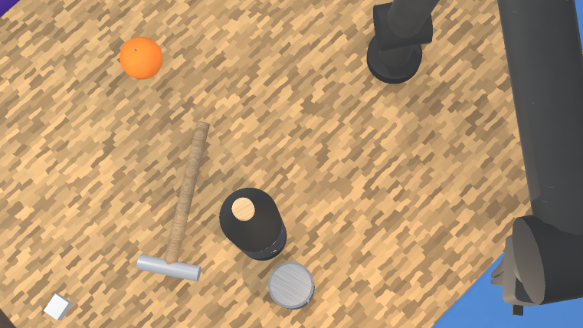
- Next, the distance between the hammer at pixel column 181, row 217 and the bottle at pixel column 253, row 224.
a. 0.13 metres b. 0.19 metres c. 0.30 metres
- c. 0.30 metres
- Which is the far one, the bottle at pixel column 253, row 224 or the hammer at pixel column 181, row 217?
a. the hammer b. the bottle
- a. the hammer
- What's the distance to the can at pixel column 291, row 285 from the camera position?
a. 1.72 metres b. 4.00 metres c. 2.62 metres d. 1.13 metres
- d. 1.13 metres
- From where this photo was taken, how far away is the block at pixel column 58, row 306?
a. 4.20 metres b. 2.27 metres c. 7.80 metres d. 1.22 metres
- d. 1.22 metres
